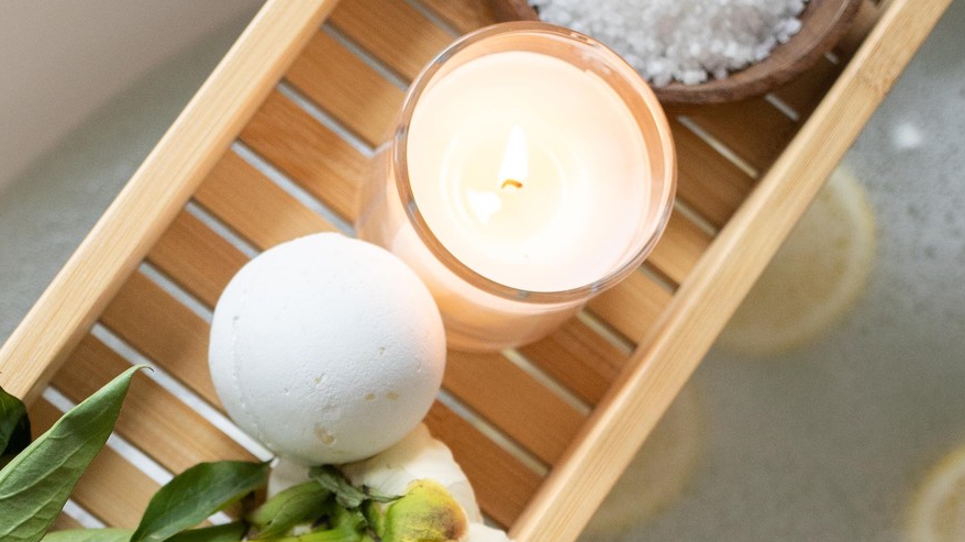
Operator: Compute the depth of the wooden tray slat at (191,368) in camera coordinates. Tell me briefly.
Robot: That's 42.6 cm.
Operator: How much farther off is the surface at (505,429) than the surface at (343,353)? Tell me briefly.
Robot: It's 6.7 cm farther away.
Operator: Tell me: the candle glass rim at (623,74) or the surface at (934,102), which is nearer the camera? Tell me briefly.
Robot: Looks like the candle glass rim at (623,74).
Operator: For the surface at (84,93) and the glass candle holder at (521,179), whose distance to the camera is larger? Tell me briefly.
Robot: The surface at (84,93) is farther.
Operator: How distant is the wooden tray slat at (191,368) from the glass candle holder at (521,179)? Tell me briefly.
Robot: approx 10.8 cm
